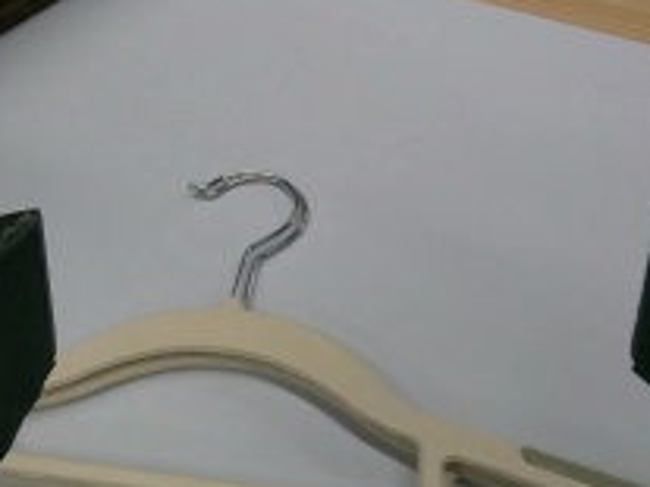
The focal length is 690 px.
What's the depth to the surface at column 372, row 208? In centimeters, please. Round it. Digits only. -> 30
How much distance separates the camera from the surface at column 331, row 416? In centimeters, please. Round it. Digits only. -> 24
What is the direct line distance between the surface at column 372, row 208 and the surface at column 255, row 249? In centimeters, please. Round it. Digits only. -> 5
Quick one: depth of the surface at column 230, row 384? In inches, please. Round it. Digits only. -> 10
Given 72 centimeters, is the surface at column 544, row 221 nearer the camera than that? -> yes
